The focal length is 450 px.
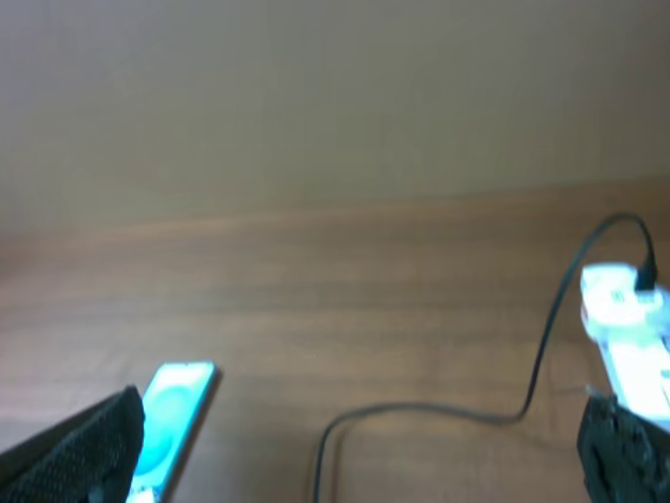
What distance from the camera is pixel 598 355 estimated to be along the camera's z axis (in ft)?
1.291

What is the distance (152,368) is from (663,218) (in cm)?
62.5

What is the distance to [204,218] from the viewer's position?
0.779 meters

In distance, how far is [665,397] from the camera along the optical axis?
323 millimetres

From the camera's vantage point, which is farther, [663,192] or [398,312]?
[663,192]

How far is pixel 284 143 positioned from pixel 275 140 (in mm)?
13

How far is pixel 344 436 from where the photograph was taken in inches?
15.28

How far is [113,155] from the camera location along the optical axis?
2.433 feet

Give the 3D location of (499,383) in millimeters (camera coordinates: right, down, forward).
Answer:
(147, 117, 394)

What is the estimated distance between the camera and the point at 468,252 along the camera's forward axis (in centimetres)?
55.3

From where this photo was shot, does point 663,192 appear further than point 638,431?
Yes

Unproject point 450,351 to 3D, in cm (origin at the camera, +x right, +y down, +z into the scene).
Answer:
(11.3, 9.7, 43.6)

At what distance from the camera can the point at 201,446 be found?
414mm

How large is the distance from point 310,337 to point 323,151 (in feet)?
0.973

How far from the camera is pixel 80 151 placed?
29.45 inches

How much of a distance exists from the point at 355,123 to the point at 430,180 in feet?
0.458

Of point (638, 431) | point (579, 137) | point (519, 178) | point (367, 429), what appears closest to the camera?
point (638, 431)
